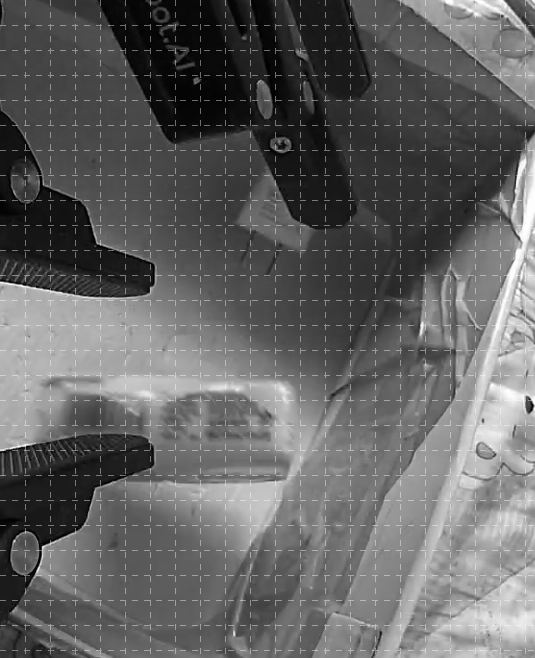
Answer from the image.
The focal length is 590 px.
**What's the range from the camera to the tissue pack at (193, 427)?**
6.4 inches.

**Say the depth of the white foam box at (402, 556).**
5.2 inches.

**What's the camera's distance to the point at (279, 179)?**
5.6 inches.

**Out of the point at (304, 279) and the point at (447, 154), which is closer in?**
The point at (447, 154).

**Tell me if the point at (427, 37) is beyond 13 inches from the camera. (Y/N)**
N.

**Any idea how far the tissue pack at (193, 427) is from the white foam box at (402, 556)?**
2.7 inches.

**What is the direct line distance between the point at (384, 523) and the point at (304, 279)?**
5.8 inches.

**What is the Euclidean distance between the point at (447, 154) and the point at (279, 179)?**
4.9 inches.

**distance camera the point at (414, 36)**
8.1 inches.

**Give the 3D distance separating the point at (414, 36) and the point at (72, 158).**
6.3 inches.

